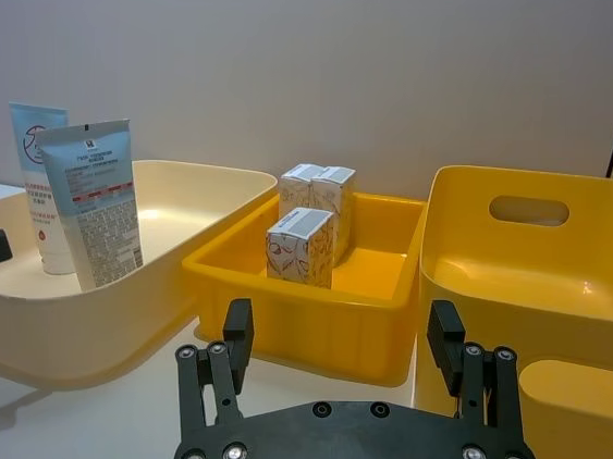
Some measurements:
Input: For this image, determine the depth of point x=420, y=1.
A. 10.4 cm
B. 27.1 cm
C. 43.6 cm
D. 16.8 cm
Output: C
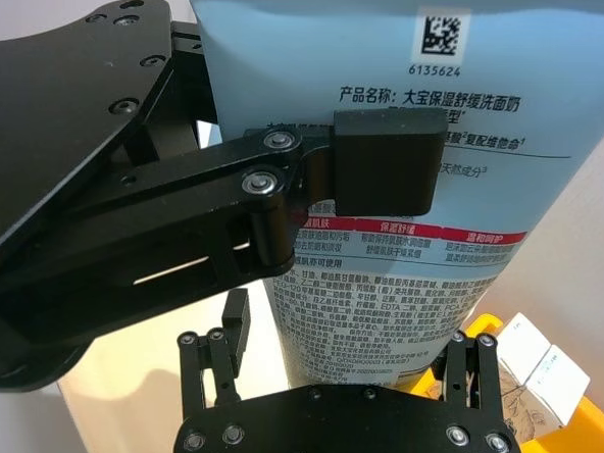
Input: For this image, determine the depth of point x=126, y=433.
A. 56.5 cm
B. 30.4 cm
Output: B
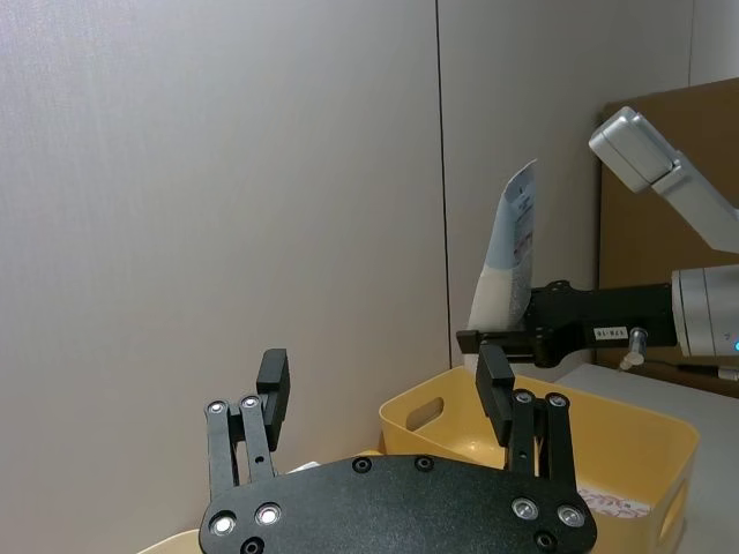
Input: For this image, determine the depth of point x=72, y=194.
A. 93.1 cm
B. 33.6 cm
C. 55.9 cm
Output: B
